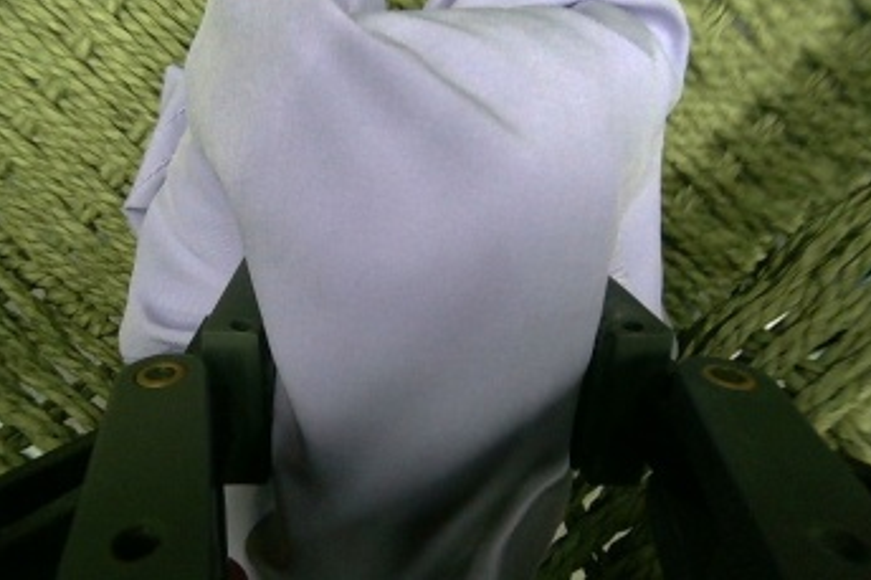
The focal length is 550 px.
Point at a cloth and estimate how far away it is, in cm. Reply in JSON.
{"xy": [406, 155], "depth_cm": 7.0}
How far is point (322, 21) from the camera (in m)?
0.069
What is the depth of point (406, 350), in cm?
7.3
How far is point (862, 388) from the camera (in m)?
0.102
